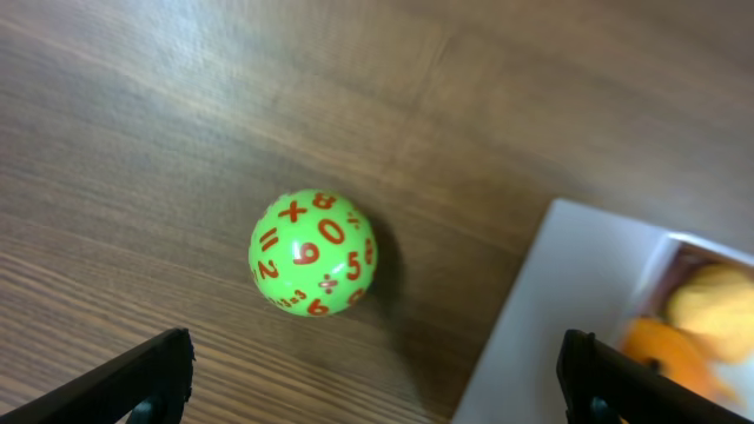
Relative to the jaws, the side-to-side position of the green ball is 29 millimeters left.
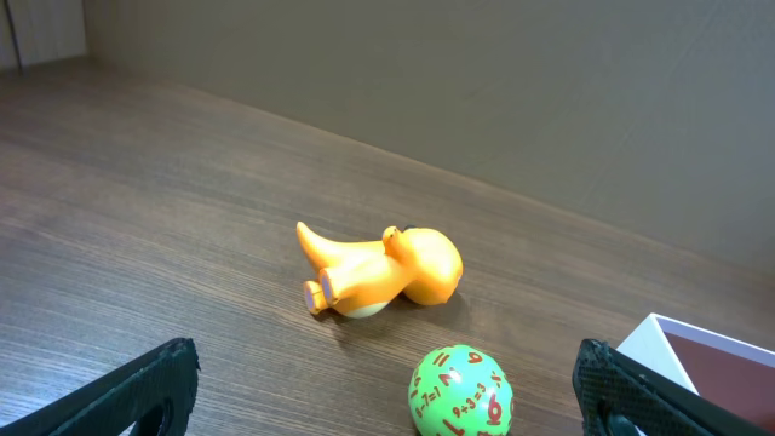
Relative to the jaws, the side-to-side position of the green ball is 42 millimeters right.
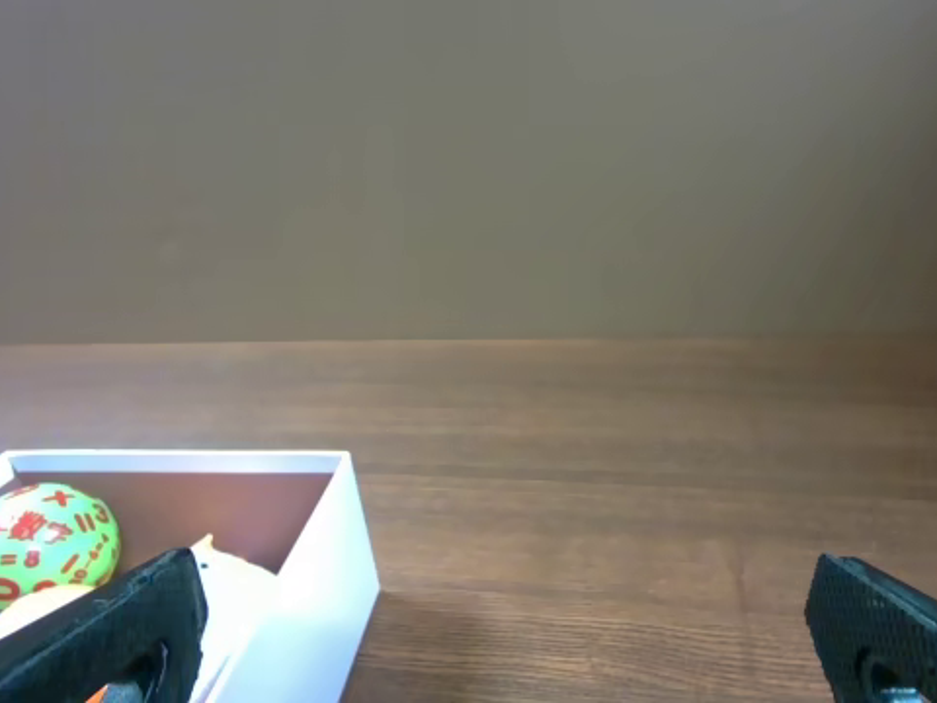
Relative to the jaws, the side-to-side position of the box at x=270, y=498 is 131 millimeters left.
